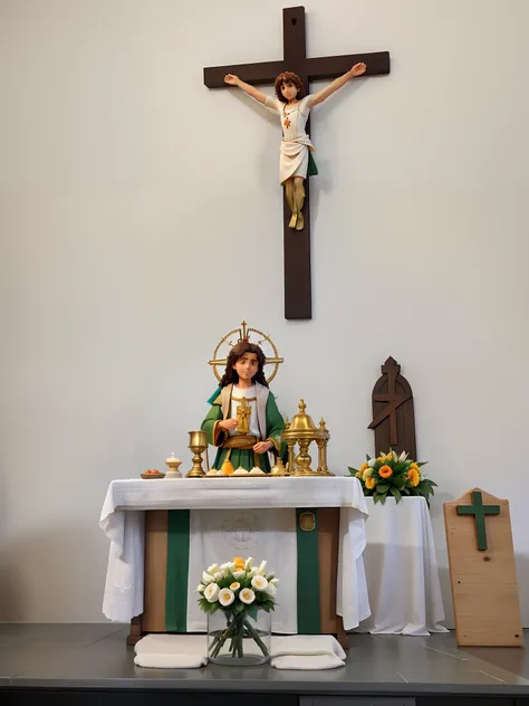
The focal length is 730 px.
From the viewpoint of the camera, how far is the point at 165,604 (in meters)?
3.71

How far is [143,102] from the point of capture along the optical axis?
5809mm

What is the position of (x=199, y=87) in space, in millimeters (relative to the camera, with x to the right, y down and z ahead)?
(-521, -2117, 5816)

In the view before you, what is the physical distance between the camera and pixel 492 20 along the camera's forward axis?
18.3 feet

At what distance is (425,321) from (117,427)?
235cm

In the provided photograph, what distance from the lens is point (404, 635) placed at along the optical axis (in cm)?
412

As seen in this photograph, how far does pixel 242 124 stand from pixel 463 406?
2.75 m

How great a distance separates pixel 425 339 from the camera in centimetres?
520

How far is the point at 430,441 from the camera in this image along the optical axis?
16.6 feet

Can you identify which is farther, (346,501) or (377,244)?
(377,244)

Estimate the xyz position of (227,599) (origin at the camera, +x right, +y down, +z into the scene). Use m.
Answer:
(-0.15, 1.01, 2.99)

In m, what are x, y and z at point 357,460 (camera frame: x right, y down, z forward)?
(0.65, 0.75, 5.10)

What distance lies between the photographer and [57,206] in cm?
571

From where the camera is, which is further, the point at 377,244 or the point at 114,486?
the point at 377,244

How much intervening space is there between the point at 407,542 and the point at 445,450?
3.03ft

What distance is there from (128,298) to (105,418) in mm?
913

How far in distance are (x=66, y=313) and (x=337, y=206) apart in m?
2.21

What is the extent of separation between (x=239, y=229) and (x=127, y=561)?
9.16ft

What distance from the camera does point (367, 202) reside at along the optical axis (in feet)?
18.0

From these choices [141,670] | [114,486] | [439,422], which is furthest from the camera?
[439,422]

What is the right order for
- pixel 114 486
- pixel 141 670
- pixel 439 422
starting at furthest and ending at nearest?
pixel 439 422 > pixel 114 486 > pixel 141 670

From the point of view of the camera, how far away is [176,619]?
145 inches
